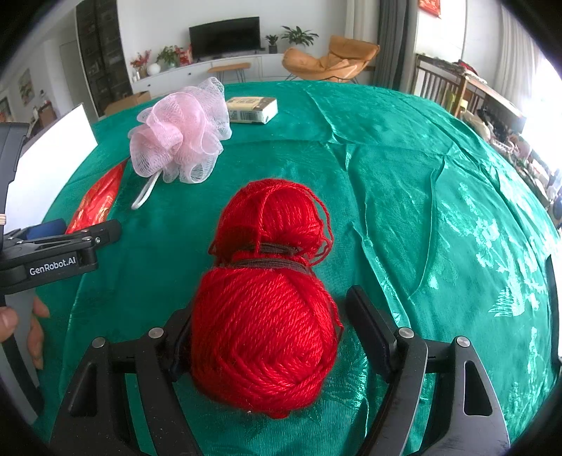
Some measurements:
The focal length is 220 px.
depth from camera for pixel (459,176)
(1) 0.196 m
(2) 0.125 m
1

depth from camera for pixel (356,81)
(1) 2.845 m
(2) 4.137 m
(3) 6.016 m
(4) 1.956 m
4

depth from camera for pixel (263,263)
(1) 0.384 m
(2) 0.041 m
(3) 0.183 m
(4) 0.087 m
4

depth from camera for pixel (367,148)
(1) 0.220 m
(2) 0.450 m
1

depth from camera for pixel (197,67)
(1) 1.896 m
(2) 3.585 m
1

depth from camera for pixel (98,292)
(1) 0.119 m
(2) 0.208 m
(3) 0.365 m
1

